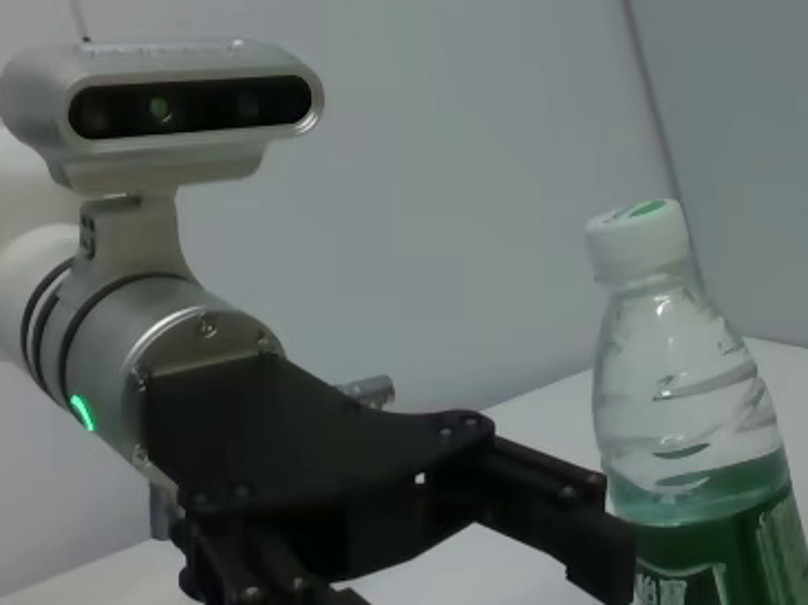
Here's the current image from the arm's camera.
Suppose the picture is shown in a mirror. Does the bottle near (683, 407) then appear on the right?
no
Which side of the photo, top or bottom, should a crop start from so that the bottle near (683, 407) disappears before the white cap near (634, 241)?
bottom
